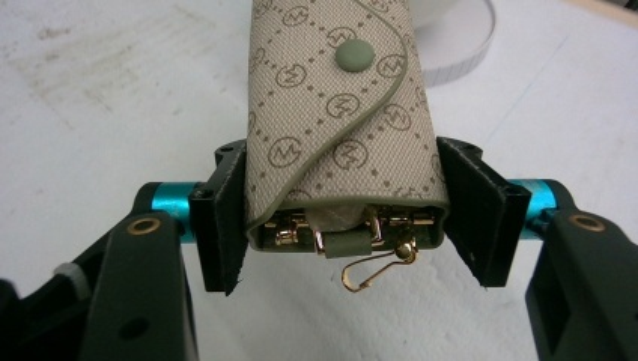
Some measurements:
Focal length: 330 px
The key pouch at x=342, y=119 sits 92 mm from the camera.
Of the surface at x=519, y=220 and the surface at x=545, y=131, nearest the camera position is the surface at x=519, y=220.
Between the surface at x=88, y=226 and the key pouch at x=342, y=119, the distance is 139 mm.
